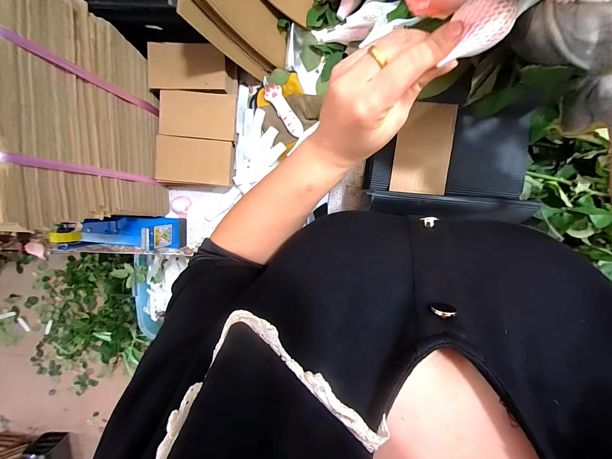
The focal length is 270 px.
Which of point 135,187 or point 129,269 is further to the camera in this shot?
point 129,269

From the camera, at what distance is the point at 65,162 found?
0.344 metres

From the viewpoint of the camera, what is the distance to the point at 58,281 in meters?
1.763

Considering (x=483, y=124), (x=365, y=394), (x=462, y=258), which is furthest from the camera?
(x=483, y=124)

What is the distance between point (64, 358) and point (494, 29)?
7.880 ft

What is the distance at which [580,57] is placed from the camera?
181 mm

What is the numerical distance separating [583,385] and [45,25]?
57.8 centimetres

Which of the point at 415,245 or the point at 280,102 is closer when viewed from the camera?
the point at 415,245

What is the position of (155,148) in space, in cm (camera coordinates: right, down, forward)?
(-29.3, -15.8, 52.0)

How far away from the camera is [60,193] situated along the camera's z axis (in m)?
0.334

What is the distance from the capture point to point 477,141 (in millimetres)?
396

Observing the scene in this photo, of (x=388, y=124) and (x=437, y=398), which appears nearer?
(x=437, y=398)

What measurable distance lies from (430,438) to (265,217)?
0.211 m

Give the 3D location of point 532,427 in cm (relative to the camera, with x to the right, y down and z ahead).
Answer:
(10.8, 9.5, 12.8)

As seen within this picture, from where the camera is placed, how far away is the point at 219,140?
49.6 cm

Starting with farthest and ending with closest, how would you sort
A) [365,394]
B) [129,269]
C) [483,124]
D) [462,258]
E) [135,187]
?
[129,269]
[135,187]
[483,124]
[462,258]
[365,394]

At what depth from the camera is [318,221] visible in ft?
0.873

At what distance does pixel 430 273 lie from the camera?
7.45 inches

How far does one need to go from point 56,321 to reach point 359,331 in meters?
2.335

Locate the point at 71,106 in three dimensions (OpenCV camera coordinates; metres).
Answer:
(-0.309, -0.162, 0.352)

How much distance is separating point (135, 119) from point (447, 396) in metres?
0.575

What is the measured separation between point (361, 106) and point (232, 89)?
1.352 feet

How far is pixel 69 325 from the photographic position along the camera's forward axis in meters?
1.600
